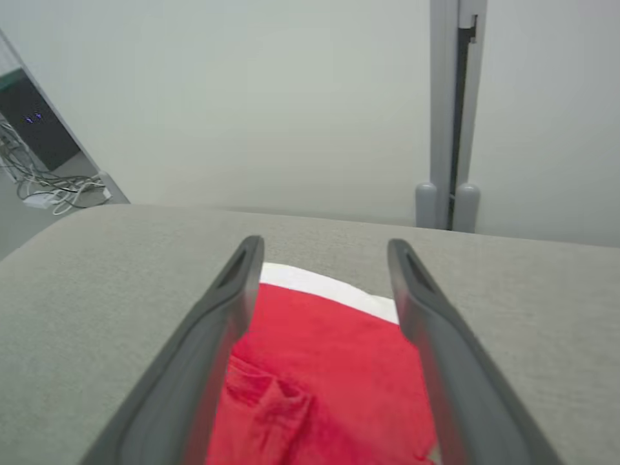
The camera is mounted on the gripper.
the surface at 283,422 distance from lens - 17 cm
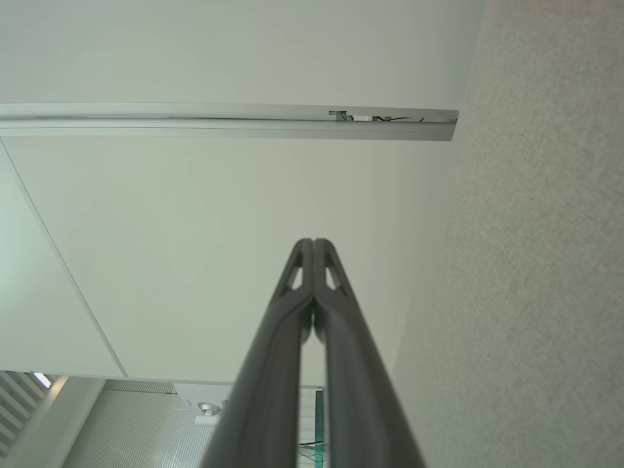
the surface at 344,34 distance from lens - 57 cm
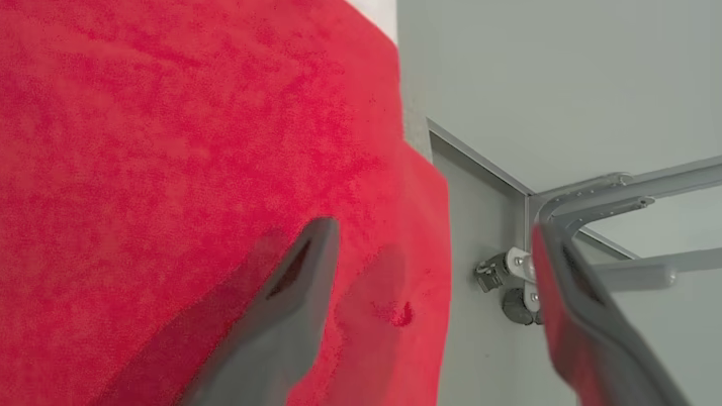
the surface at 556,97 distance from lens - 62 cm
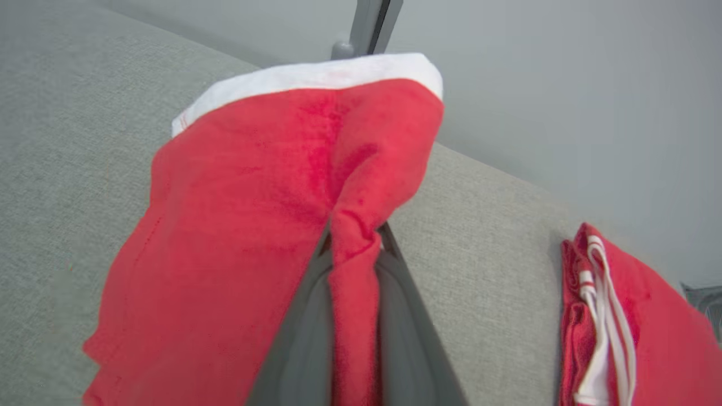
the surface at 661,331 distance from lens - 20 cm
